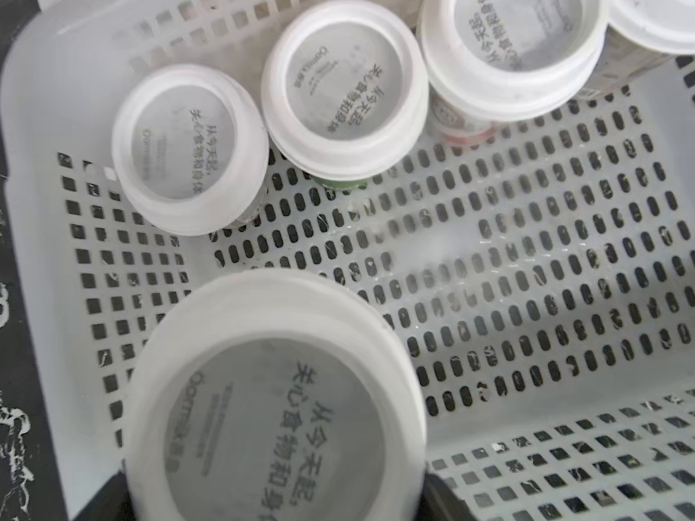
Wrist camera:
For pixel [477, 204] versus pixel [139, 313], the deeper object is pixel [477, 204].
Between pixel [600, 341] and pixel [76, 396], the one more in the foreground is pixel [76, 396].
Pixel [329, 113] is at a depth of 17.7 cm.
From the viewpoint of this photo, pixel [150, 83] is 17.0 cm away.
